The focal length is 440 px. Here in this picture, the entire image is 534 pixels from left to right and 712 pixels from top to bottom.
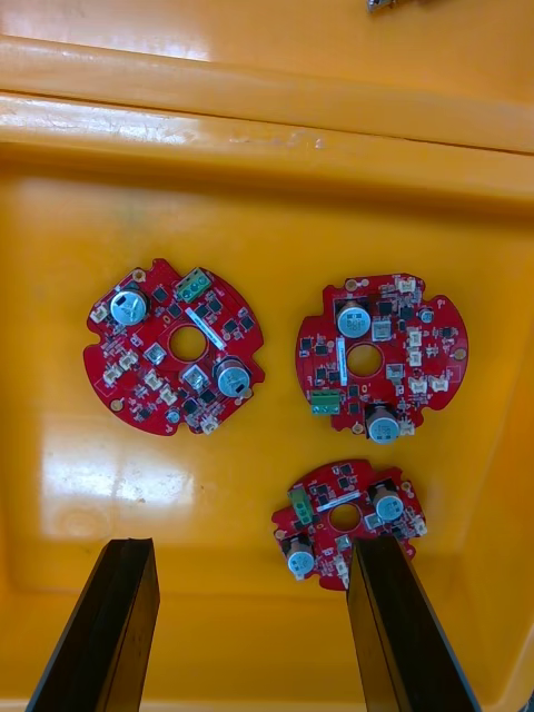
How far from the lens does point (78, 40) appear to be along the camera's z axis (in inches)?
7.46

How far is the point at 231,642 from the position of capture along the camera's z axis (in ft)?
0.90

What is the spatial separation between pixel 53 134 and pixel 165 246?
0.267 feet

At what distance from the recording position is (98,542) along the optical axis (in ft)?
0.92

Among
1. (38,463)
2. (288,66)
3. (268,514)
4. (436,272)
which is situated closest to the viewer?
(288,66)

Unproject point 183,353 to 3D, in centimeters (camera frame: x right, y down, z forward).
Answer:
(-3.9, 0.4, 23.4)

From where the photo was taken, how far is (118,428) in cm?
25.2

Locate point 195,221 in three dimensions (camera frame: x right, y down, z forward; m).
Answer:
(-0.030, -0.061, 0.216)

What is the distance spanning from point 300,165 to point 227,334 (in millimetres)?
103

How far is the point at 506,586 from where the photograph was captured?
253 mm

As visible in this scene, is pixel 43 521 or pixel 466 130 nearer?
pixel 466 130

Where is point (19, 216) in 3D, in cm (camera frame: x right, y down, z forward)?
(-11.5, -6.3, 21.1)

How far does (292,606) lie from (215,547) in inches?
2.87

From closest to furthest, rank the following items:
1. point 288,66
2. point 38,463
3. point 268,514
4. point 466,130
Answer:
point 466,130
point 288,66
point 38,463
point 268,514

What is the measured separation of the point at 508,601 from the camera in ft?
0.82

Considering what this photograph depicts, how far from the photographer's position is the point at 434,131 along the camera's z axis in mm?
149

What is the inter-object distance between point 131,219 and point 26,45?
86 millimetres

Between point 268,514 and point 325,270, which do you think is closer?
point 325,270

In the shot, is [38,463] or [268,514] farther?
[268,514]

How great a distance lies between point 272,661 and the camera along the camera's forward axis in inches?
10.50

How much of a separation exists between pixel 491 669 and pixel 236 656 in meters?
0.15

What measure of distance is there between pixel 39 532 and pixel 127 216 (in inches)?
8.13

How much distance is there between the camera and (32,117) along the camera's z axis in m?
0.14
